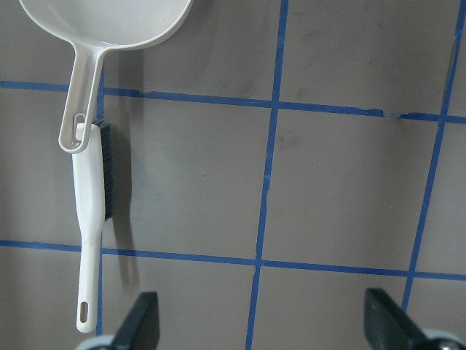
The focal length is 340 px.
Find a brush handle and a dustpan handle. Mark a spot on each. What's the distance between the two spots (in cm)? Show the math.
Brush handle: at (88, 164), depth: about 43.8 cm
Dustpan handle: at (80, 107), depth: about 40.3 cm
Offset across the image: about 6.7 cm
Depth offset = 43.8 - 40.3 = 3.5 cm
Total distance = sqrt(offset across the image^2 + depth offset^2) = sqrt(6.7^2 + 3.5^2) = 7.6 cm
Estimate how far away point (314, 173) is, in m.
0.50
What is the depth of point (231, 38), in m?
0.46
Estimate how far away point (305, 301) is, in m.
0.54
